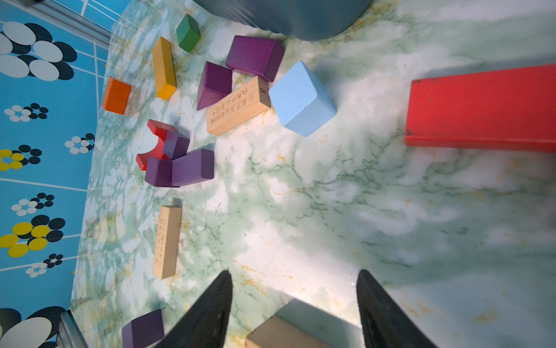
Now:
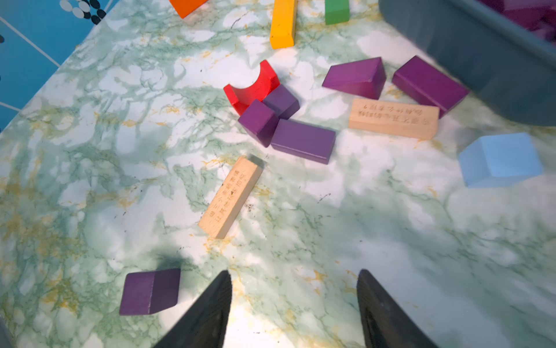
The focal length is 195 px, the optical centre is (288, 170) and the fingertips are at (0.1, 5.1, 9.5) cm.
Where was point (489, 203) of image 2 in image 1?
[325, 142]
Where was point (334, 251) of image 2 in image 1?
[232, 253]
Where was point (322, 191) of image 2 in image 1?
[215, 203]
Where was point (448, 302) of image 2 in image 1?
[312, 262]
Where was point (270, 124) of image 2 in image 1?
[163, 171]
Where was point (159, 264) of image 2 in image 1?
[151, 310]
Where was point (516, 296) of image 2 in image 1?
[364, 229]
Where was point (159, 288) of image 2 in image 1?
[144, 328]
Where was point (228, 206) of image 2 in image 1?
[162, 250]
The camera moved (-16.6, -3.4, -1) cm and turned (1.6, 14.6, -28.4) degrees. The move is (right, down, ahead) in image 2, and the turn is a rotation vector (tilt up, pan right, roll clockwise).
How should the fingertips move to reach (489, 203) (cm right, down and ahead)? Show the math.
Match in image 1: (325, 142)
Lens distortion: small
Corrected for the turn = (325, 142) rotated by (-1.6, -14.6, 28.4) degrees = (284, 156)
Shift in x = 284 - 489 = -205 px
Pixels from centre = 284 - 288 = -4 px
Depth = (focal length * move right - pixels from centre * move ahead) / shift = (195 * (-16.6) - (-4) * (-1)) / (-205) = (-3237 - 4) / (-205) = -3241 / (-205) = 15.8 cm
Right of the camera = (x - centre x) * depth / focal length = (489 - 288) * 15.8 / 195 = 16.3 cm
Down from the camera = (y - centre y) * depth / focal length = (203 - 170) * 15.8 / 195 = 2.7 cm
Offset = (right, down, depth) - fingertips = (16.3, 2.7, 15.8) - (0.1, 5.1, 9.5) = (16.2, -2.4, 6.3) cm
Between the fingers? no
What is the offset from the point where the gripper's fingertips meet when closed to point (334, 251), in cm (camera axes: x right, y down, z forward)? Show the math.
Match in image 1: (232, 253)
Lens distortion: small
Corrected for the turn = (232, 253) rotated by (-1.6, -14.6, 28.4) degrees = (132, 216)
Shift in x = 132 - 334 = -202 px
Pixels from centre = 132 - 288 = -156 px
Depth = (focal length * move right - pixels from centre * move ahead) / shift = (195 * (-16.6) - (-156) * (-1)) / (-202) = (-3237 - 156) / (-202) = -3393 / (-202) = 16.8 cm
Right of the camera ≈ 3.9 cm
Down from the camera ≈ 6.6 cm
Offset = (right, down, depth) - fingertips = (3.9, 6.6, 16.8) - (0.1, 5.1, 9.5) = (3.8, 1.5, 7.3) cm
Between the fingers? no
